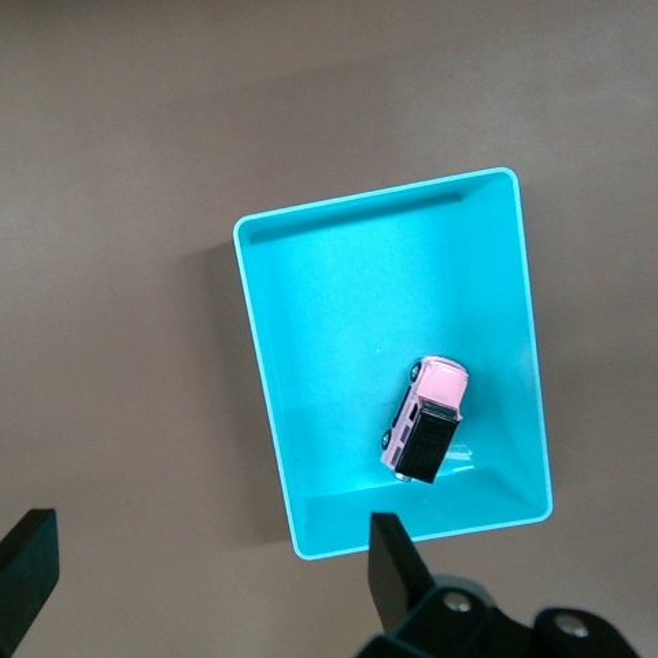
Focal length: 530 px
With an aperture of 4 centimetres, is the gripper wide enough for the pink jeep toy located at x=417, y=442? Return a boolean.

false

Moving the pink jeep toy located at x=417, y=442 toward the turquoise bin located at x=368, y=281: up or down, as seen in the picture?

up

